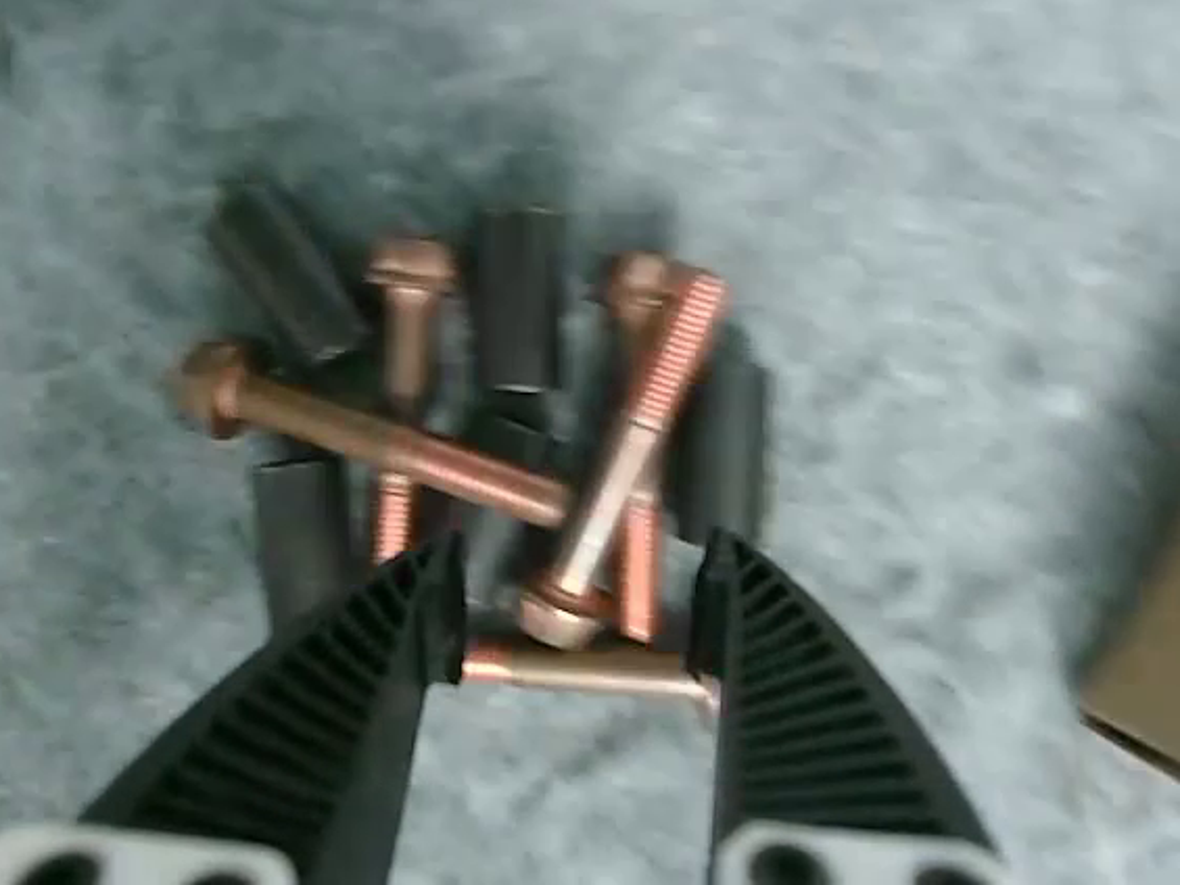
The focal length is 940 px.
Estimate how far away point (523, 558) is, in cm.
18.4
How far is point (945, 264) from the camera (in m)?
0.188
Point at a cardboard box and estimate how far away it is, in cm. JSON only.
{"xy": [1130, 691], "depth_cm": 17.5}
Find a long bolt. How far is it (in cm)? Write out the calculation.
Pixel: (560, 618)
Endpoints: (548, 643), (694, 270)
Span in the image = √((694 - 548)² + (643 - 270)²) = 401 px
True span ≈ 7.5 cm
Distance from the camera = focal length × true span / span in the image = 940 × 7.5 / 401 = 17.6 cm
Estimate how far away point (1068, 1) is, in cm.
19.0
